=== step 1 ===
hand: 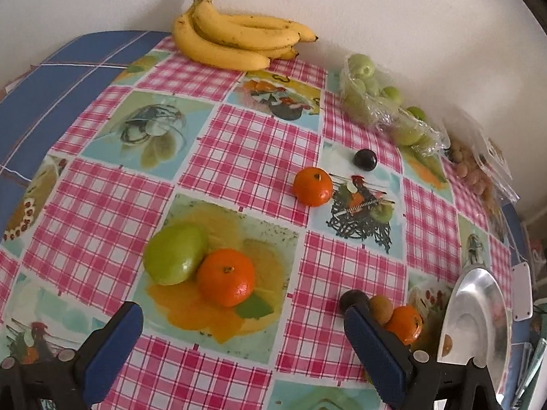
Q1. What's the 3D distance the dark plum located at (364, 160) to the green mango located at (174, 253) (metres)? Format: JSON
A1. {"answer_m": 0.221}

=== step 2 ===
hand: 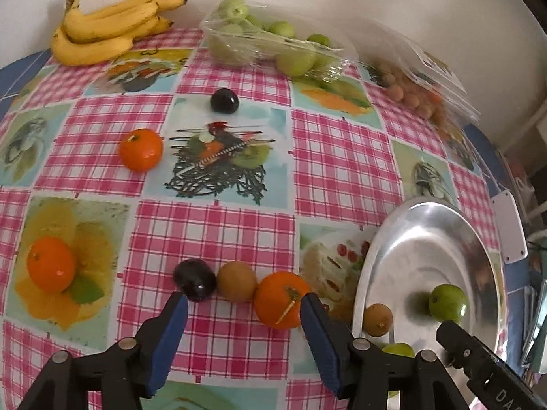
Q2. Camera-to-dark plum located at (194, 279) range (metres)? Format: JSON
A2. {"answer_m": 0.142}

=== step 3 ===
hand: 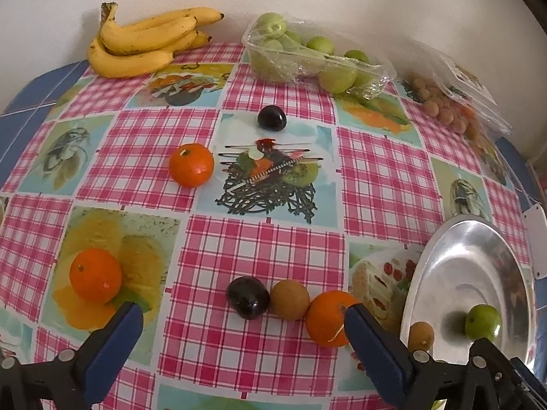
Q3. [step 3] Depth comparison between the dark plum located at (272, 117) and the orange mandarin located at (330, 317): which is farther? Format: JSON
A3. {"answer": "dark plum"}

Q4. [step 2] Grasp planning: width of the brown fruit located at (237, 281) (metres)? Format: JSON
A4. {"answer_m": 0.025}

